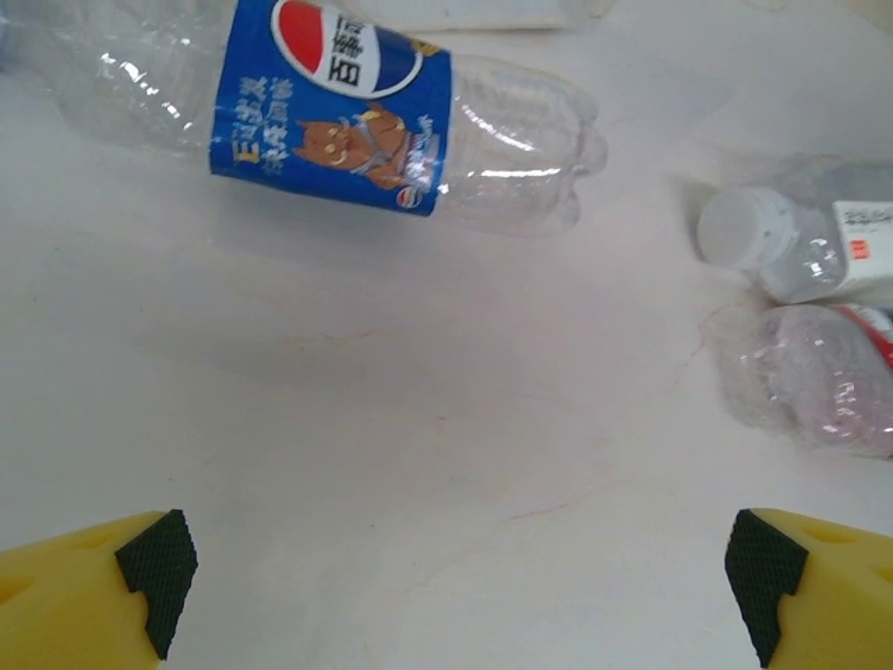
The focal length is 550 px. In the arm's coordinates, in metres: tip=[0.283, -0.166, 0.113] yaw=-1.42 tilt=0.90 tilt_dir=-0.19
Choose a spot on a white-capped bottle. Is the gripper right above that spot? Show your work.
White-capped bottle: at (803, 244)
Spot straight below the gripper: (338, 545)
Gap right in the image: about 0.203 m
Gap up in the image: about 0.132 m
Image right, in the arm's axes = (cos(yaw), sin(yaw)) = (cos(-1.42), sin(-1.42)) = (0.150, -0.989)
Image up, in the arm's axes = (-sin(yaw), cos(yaw)) = (0.989, 0.150)
Move = gap right * image right + gap up * image up = 0.203 * (0.150, -0.989) + 0.132 * (0.989, 0.150) = (0.161, -0.181) m
New position = tip + move = (0.283, -0.166) + (0.161, -0.181) = (0.444, -0.347) m
Distance to move = sqrt(0.161^2 + (-0.181)^2) = 0.242 m
Lined up (within 0.02 m)? 0.242 >= 0.02, so no
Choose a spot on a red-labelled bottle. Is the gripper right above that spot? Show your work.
Red-labelled bottle: at (823, 377)
Spot straight below the gripper: (338, 545)
Gap right in the image: about 0.188 m
Gap up in the image: about 0.064 m
Image right, in the arm's axes = (cos(yaw), sin(yaw)) = (cos(-1.42), sin(-1.42)) = (0.150, -0.989)
Image up, in the arm's axes = (-sin(yaw), cos(yaw)) = (0.989, 0.150)
Move = gap right * image right + gap up * image up = 0.188 * (0.150, -0.989) + 0.064 * (0.989, 0.150) = (0.091, -0.176) m
New position = tip + move = (0.283, -0.166) + (0.091, -0.176) = (0.374, -0.342) m
Distance to move = sqrt(0.091^2 + (-0.176)^2) = 0.198 m
Lined up (within 0.02 m)? 0.198 >= 0.02, so no
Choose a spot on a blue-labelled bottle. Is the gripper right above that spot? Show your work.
Blue-labelled bottle: at (335, 105)
Spot straight below the gripper: (338, 545)
Gap right in the image: about -0.020 m
Gap up in the image: about 0.135 m
Image right, in the arm's axes = (cos(yaw), sin(yaw)) = (cos(-1.42), sin(-1.42)) = (0.150, -0.989)
Image up, in the arm's axes = (-sin(yaw), cos(yaw)) = (0.989, 0.150)
Move = gap right * image right + gap up * image up = -0.020 * (0.150, -0.989) + 0.135 * (0.989, 0.150) = (0.131, 0.040) m
New position = tip + move = (0.283, -0.166) + (0.131, 0.040) = (0.414, -0.126) m
Distance to move = sqrt(0.131^2 + 0.040^2) = 0.137 m
Lined up (within 0.02 m)? 0.137 >= 0.02, so no
